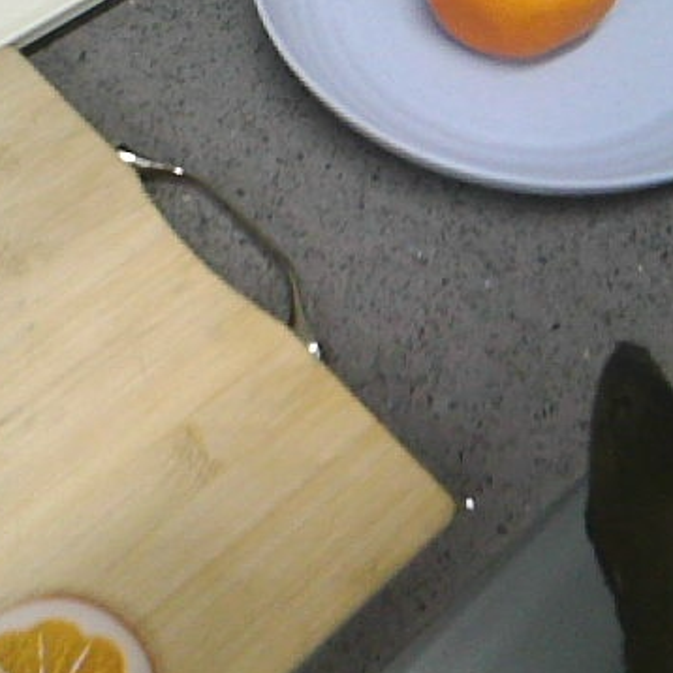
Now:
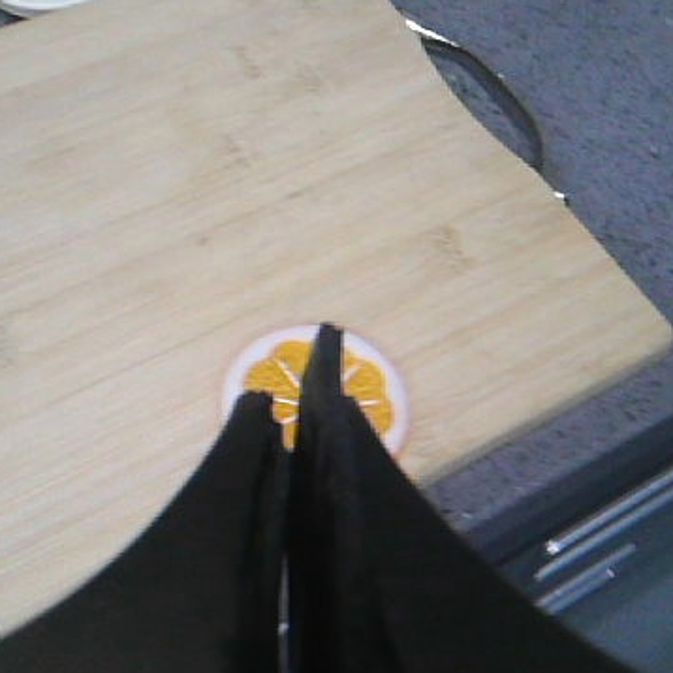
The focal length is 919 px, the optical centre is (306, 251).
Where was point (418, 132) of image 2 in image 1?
[143, 302]
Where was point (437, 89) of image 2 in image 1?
[163, 241]
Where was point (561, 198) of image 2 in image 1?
[316, 352]
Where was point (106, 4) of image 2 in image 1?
out of view
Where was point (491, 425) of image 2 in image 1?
out of view
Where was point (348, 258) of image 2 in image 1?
[73, 494]
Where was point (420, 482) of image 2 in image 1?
out of view
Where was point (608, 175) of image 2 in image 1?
[372, 298]
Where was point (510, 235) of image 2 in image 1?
[260, 418]
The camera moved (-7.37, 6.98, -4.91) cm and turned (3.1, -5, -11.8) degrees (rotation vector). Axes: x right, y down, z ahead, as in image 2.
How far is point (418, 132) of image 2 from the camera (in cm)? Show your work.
Match in image 1: (143, 302)
Lens distortion: small
With the camera's turn undone = (143, 302) rotated by (-3.1, 5, 11.8) degrees = (212, 325)
Parallax in x = 212 - 418 = -206 px
Pixels from centre = 212 - 306 = -94 px
Depth = (focal length · move right - pixels from centre · move ahead) / parallax = (919 · (-7.37) - (-94) · (-4.91)) / (-206) = (-6773.03 - 461.54) / (-206) = -7234.57 / (-206) = 35.1 cm
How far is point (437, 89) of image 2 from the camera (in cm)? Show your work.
Match in image 1: (163, 241)
Lens distortion: small
With the camera's turn undone = (163, 241) rotated by (-3.1, 5, 11.8) degrees = (244, 270)
Parallax in x = 244 - 437 = -193 px
Pixels from centre = 244 - 306 = -62 px
Depth = (focal length · move right - pixels from centre · move ahead) / parallax = (919 · (-7.37) - (-62) · (-4.91)) / (-193) = (-6773.03 - 304.42) / (-193) = -7077.45 / (-193) = 36.7 cm
